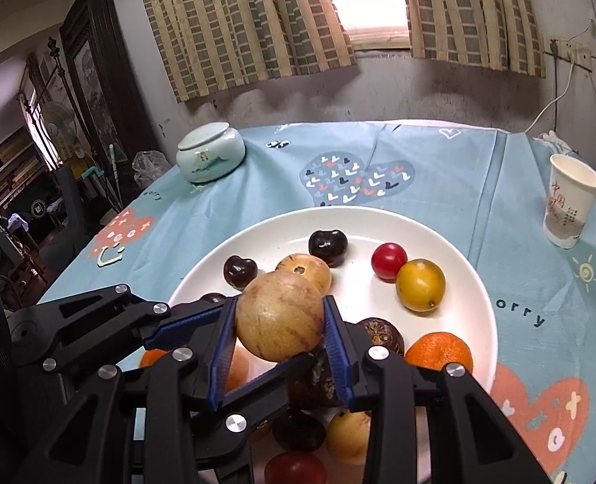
The spot at (113, 55) and the spot at (443, 232) differ in depth, and the closer of them is the spot at (443, 232).
Of the spot at (73, 246) and the spot at (141, 41), the one farther from the camera is the spot at (73, 246).
Going straight from the spot at (73, 246) to the spot at (443, 232) covers 83.7 in.
Of the spot at (372, 202) and the spot at (421, 352), the shallower in depth is the spot at (421, 352).
From the lens, the spot at (67, 348) is about 2.6 in away.
